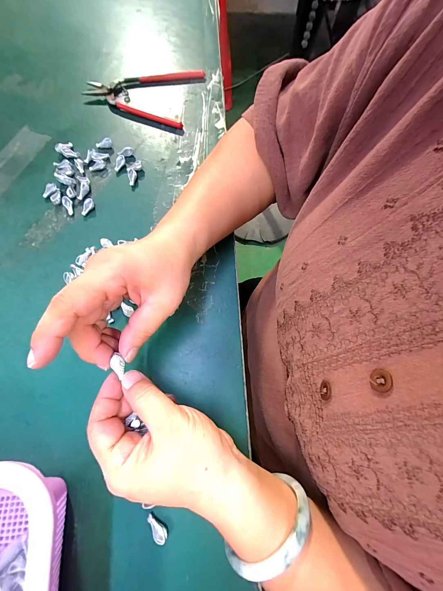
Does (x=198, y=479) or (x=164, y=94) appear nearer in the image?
(x=198, y=479)

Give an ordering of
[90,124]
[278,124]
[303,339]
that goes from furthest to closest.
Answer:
[90,124]
[278,124]
[303,339]

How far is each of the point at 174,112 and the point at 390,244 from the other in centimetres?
35.7

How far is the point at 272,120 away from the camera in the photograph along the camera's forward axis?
25.1 centimetres

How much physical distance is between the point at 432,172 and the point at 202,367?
0.743 feet

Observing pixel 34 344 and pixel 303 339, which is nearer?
pixel 34 344

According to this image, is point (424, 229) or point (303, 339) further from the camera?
point (303, 339)

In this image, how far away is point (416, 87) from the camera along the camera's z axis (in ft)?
0.48

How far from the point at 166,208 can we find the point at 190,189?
7.5cm

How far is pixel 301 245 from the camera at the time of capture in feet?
0.70

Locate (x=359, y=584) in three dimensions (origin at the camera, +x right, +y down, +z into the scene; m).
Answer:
(0.090, 0.188, 0.166)

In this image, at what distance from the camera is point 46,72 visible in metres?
0.38

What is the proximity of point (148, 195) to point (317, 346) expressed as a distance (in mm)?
264

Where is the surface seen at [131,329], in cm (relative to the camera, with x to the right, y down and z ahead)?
(-6.8, 2.6, 19.1)

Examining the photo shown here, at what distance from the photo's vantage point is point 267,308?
0.30 m

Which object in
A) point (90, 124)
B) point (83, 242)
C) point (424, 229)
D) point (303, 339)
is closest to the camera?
point (424, 229)

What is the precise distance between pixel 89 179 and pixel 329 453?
14.74 inches

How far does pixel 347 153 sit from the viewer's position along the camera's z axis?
0.18 metres

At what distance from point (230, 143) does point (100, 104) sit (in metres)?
0.23

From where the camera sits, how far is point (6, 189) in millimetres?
313

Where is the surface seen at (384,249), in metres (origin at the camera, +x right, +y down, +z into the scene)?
(0.100, -0.028, 0.157)

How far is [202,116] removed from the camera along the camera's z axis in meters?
0.36

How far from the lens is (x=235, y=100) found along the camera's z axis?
137.3cm
